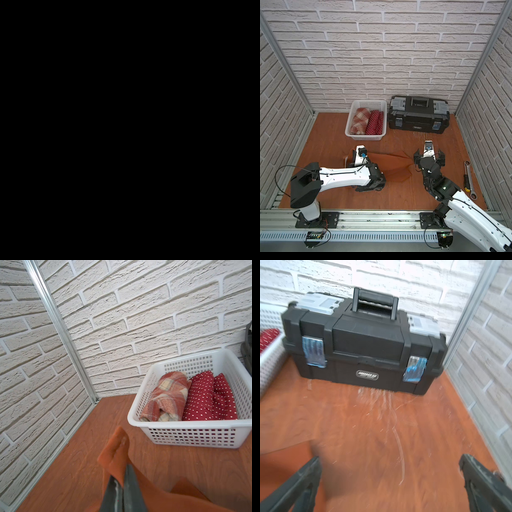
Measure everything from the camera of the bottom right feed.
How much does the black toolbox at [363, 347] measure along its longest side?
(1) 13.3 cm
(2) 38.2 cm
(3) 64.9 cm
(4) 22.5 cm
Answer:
2
